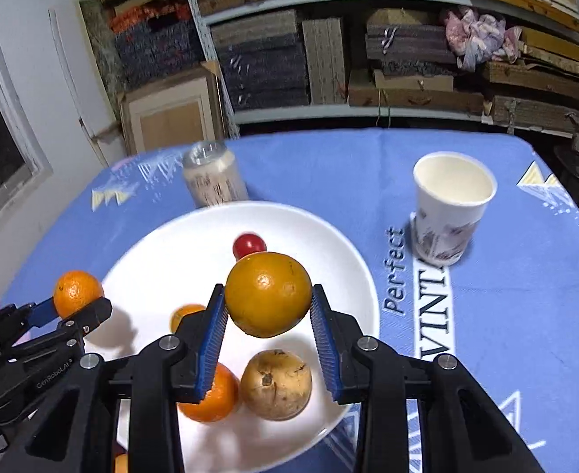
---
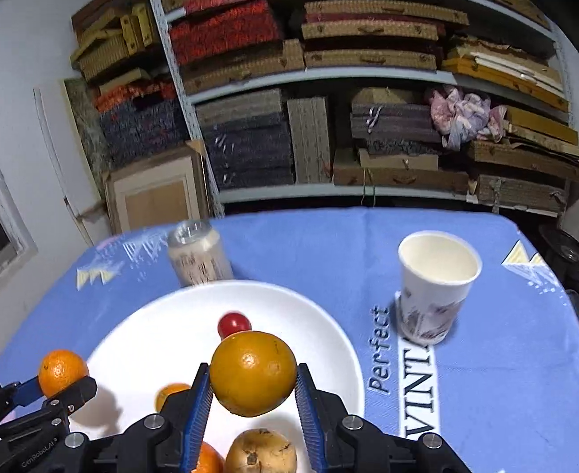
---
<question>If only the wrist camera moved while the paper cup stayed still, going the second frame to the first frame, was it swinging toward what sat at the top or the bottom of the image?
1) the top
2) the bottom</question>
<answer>2) the bottom</answer>
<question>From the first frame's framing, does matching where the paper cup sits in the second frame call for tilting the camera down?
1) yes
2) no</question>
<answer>2) no</answer>
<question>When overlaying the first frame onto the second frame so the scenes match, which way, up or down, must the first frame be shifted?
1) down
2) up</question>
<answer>1) down</answer>
